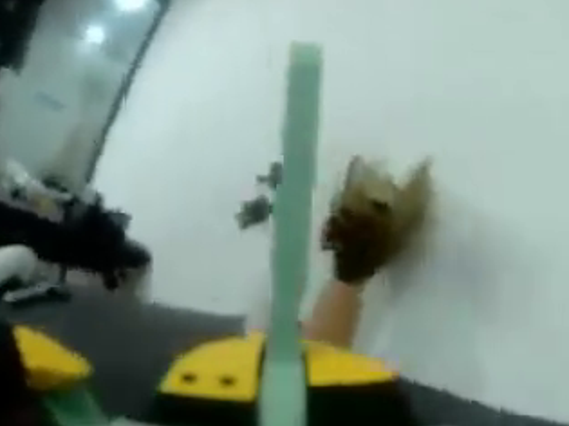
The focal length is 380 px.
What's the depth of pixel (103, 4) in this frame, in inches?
Approximately 81.2 inches.

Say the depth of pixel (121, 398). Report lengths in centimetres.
Its depth is about 27.9 centimetres.

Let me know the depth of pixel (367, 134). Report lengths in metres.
Looks like 0.785 metres.

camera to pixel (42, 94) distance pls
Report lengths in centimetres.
193.8 centimetres.

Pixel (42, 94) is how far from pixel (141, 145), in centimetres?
Close to 91.5 centimetres.

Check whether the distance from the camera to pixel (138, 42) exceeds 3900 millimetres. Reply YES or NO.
NO.

